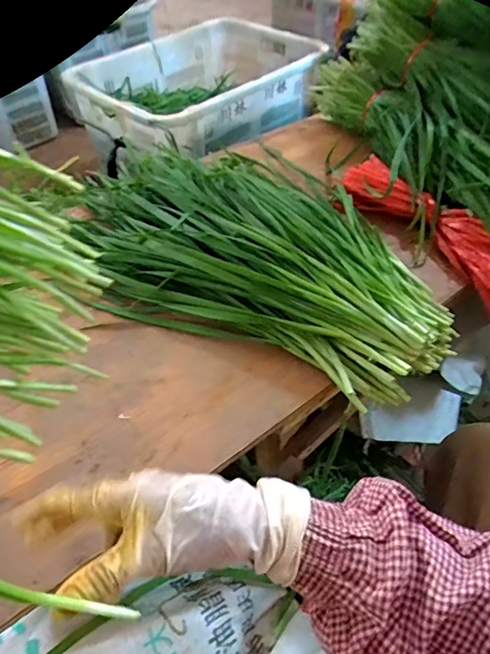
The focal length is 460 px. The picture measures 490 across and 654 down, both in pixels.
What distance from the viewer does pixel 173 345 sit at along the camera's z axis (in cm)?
49.8

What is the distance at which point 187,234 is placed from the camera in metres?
0.542

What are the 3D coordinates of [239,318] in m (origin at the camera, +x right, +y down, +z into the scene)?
(-0.006, -0.009, 0.488)

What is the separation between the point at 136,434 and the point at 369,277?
26.3 cm

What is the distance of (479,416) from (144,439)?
2.337 ft

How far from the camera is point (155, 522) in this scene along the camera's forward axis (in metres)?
0.267

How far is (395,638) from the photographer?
0.262 m

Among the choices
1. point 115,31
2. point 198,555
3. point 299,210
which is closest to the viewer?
point 198,555

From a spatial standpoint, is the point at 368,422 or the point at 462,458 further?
the point at 368,422

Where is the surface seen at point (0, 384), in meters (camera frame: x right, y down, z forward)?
(-0.112, 0.026, 0.213)

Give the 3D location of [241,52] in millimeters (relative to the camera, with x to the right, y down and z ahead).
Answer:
(-10, -820, 1382)

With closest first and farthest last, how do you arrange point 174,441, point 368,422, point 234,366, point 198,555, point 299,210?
point 198,555 < point 174,441 < point 234,366 < point 299,210 < point 368,422

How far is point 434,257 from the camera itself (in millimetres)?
551

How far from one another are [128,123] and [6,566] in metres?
0.980

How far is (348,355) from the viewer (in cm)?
44.8

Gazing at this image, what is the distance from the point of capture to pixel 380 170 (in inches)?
24.14

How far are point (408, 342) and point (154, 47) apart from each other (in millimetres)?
1214

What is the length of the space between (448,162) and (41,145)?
1.424m

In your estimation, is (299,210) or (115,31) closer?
(299,210)

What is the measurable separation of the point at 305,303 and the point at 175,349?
146 millimetres

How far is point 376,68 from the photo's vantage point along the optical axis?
0.679 m

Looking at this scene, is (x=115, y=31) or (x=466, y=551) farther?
(x=115, y=31)

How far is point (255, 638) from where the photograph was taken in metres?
0.462
